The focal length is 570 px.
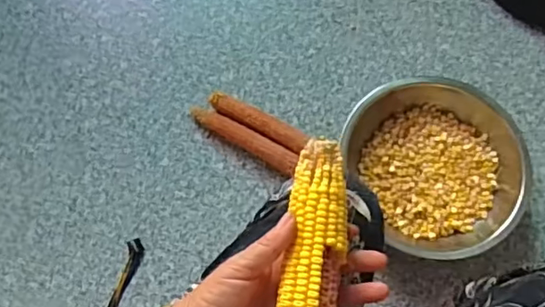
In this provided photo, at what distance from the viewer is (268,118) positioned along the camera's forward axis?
91.8cm

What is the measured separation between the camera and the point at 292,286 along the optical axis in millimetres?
380

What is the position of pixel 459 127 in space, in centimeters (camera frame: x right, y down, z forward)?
(29.9, -4.2, 91.0)

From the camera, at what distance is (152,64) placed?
97.4cm

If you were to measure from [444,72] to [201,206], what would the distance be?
46.9 cm

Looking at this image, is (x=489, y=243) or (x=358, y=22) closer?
(x=489, y=243)

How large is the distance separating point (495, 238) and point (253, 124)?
39.9 cm

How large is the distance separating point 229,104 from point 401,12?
14.09 inches

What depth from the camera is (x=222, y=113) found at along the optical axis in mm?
923

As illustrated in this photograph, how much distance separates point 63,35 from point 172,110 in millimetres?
244

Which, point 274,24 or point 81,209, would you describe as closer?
point 81,209

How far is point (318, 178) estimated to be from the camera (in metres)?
0.404

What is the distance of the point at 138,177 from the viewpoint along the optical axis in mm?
903

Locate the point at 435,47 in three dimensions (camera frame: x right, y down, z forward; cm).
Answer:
(28.3, -18.3, 98.9)

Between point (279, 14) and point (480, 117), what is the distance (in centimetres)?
38.6

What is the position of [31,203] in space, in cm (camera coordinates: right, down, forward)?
(-37.5, 7.7, 88.7)

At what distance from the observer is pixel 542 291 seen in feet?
1.410

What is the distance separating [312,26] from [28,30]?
496mm

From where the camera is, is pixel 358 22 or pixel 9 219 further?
pixel 358 22

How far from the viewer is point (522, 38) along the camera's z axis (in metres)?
0.994

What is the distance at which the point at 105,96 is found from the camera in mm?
953
